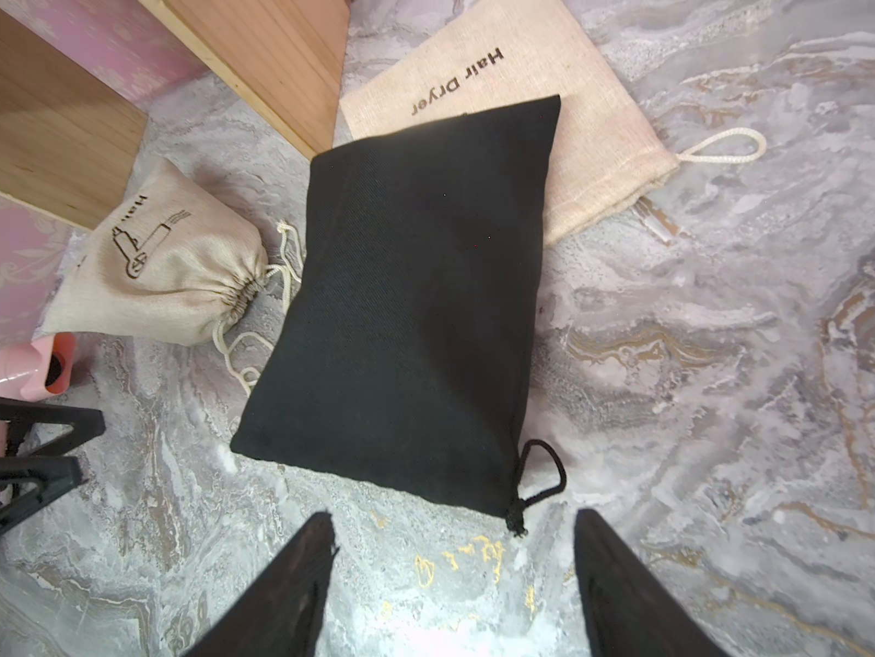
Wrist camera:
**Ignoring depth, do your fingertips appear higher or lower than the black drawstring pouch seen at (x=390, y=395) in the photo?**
Lower

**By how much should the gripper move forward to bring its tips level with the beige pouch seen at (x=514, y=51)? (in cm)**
30.7 centimeters

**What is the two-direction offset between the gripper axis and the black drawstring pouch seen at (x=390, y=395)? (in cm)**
3.1 centimeters to the left / 2.9 centimeters down

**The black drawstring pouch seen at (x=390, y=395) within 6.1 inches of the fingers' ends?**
Yes

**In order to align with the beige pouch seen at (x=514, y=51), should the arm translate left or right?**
Right

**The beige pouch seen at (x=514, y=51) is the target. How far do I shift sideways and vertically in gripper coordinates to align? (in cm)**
5.3 centimeters to the right / 13.9 centimeters up

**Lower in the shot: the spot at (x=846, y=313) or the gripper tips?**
The gripper tips

